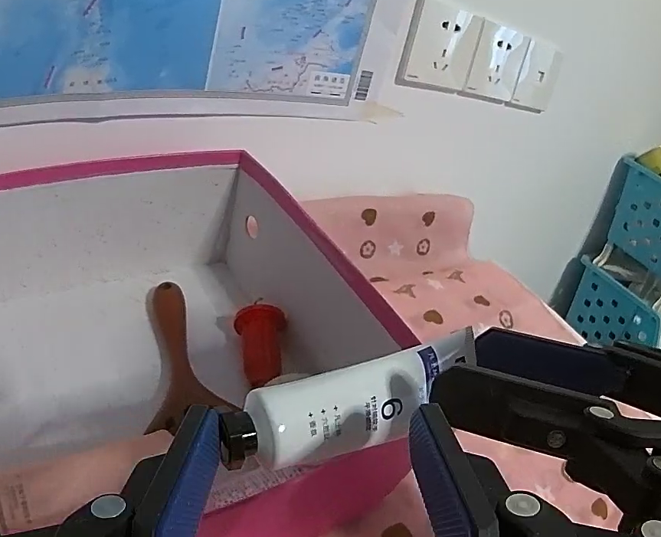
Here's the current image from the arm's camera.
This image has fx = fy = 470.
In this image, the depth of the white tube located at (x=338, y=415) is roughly 5.0 inches.
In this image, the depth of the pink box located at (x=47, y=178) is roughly 10.2 inches.
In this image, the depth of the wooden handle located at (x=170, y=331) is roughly 12.0 inches.
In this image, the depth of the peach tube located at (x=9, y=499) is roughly 5.8 inches.
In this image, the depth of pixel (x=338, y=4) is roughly 13.1 inches.
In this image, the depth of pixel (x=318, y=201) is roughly 16.8 inches.
